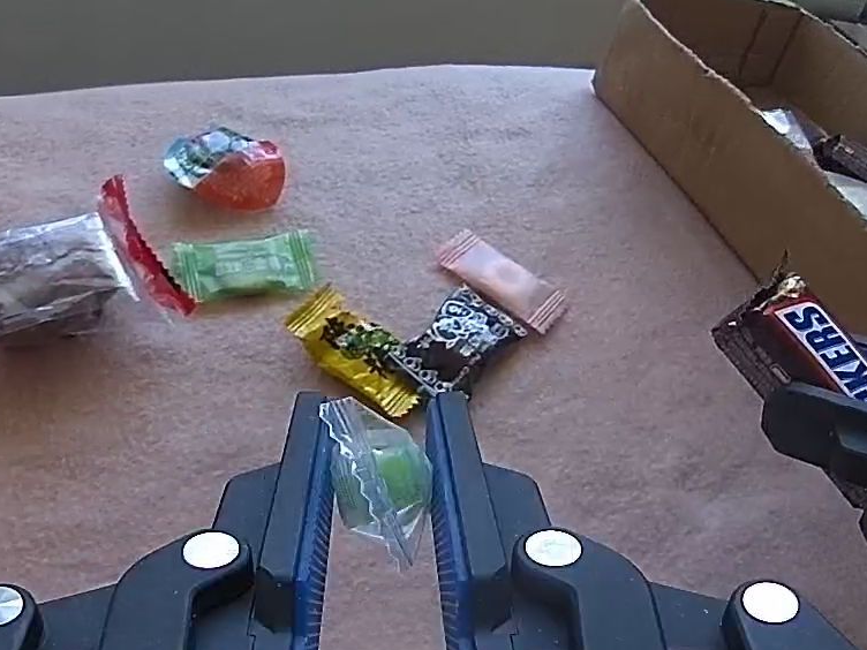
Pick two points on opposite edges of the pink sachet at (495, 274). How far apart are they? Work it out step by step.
Real span ~ 4.9 cm
Edge pixels: (447, 242), (558, 316)
Span in pixels = sqrt((558 - 447)**2 + (316 - 242)**2) = 133 px
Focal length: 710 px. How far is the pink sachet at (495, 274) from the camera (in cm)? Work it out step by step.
Distance from the camera = focal length * real span / span in pixels = 710 * 4.9 / 133 = 26.2 cm
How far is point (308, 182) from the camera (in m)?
0.276
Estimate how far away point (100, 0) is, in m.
0.639
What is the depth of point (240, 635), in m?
0.069
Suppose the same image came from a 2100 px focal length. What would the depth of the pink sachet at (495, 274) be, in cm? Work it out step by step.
Distance from the camera = focal length * real span / span in pixels = 2100 * 4.9 / 133 = 77.4 cm
